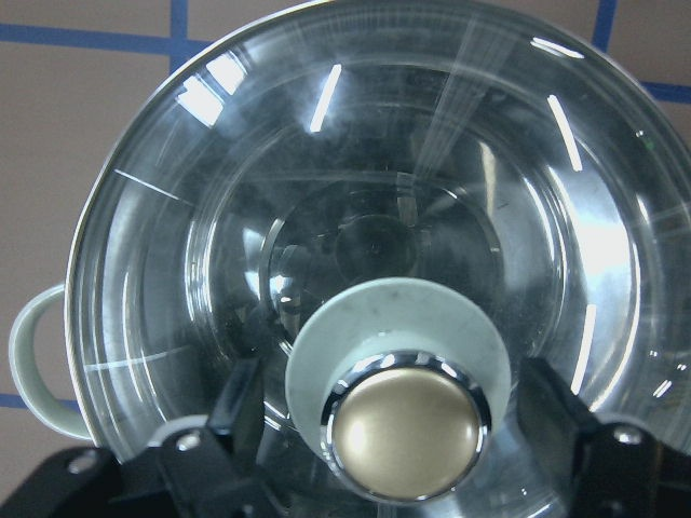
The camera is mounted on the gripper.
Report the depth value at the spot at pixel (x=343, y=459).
13.1 cm or so.
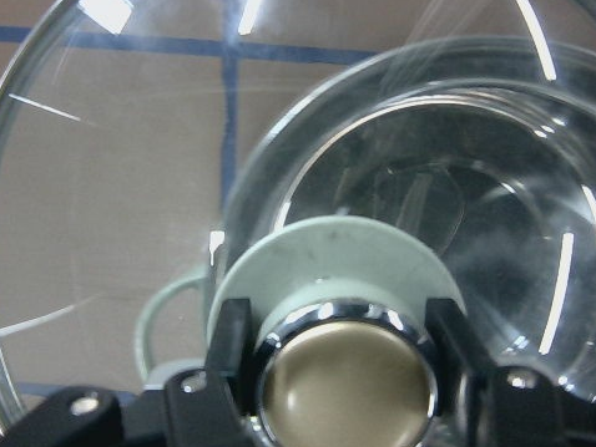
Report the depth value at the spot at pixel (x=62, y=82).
33.1 cm or so.
